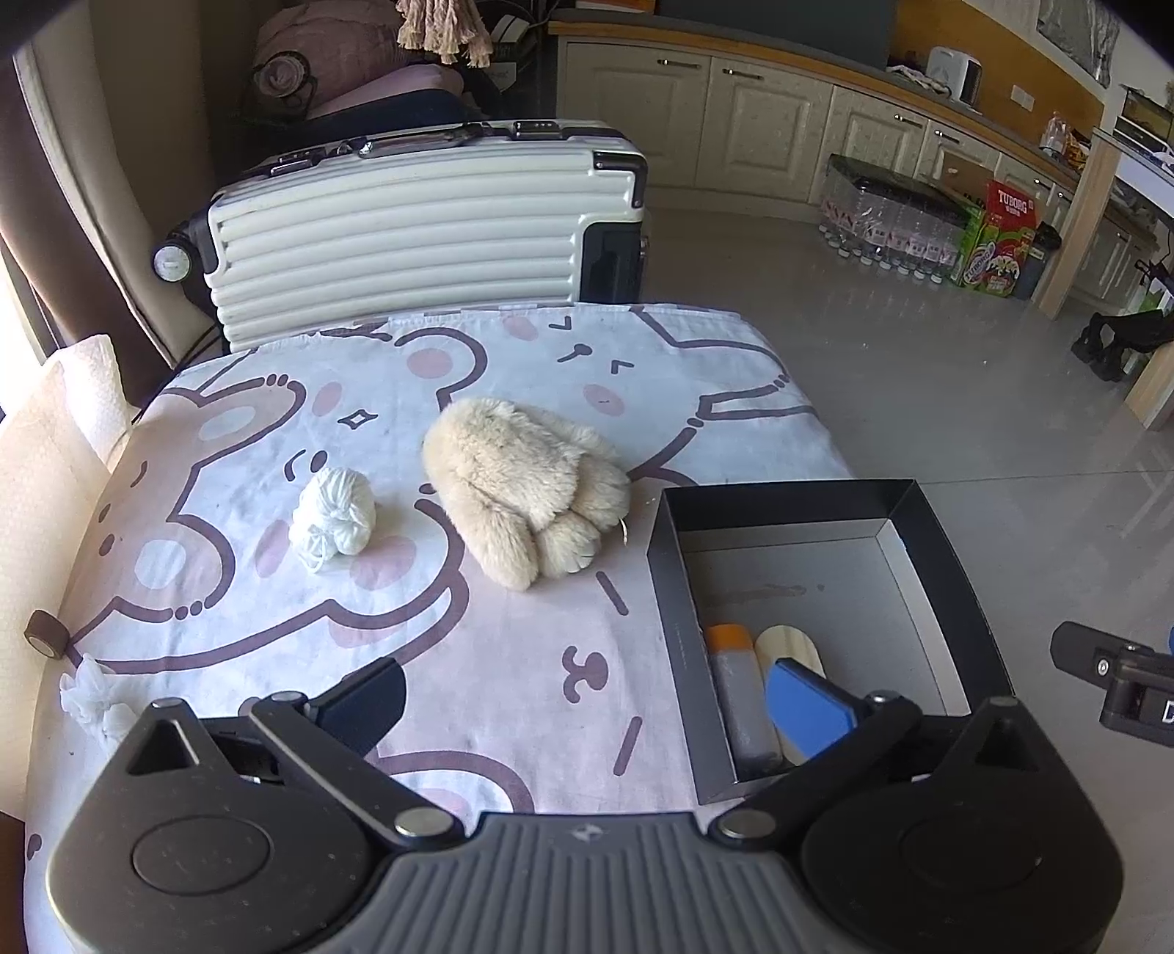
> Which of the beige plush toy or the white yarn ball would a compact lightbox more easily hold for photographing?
the white yarn ball
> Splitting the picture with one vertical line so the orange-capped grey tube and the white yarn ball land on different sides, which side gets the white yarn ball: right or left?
left
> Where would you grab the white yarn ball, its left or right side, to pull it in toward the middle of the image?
right
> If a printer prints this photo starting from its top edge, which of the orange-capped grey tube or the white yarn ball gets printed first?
the white yarn ball
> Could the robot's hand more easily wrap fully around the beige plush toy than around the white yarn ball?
no
